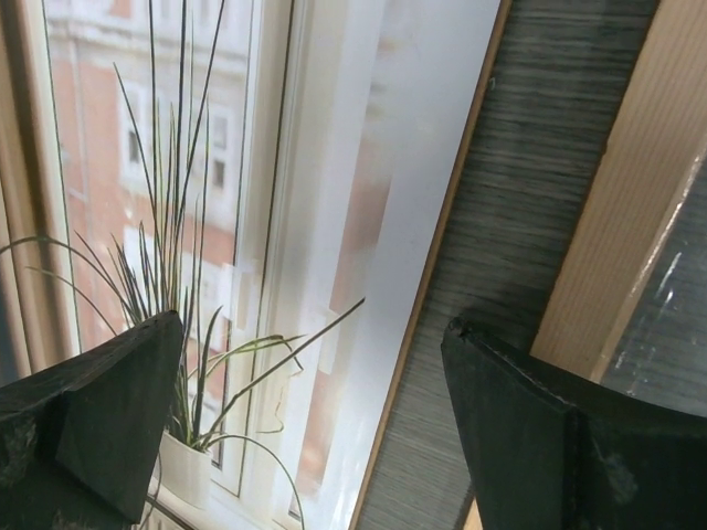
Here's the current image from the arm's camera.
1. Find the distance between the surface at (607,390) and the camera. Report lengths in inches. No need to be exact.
4 in.
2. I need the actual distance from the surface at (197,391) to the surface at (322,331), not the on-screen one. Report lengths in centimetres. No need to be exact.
8 cm.
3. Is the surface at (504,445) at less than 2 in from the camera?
Nope.
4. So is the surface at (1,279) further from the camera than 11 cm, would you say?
Yep.
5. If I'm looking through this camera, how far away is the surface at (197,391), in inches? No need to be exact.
8 in.
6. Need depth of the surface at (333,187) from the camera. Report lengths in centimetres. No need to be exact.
15 cm.
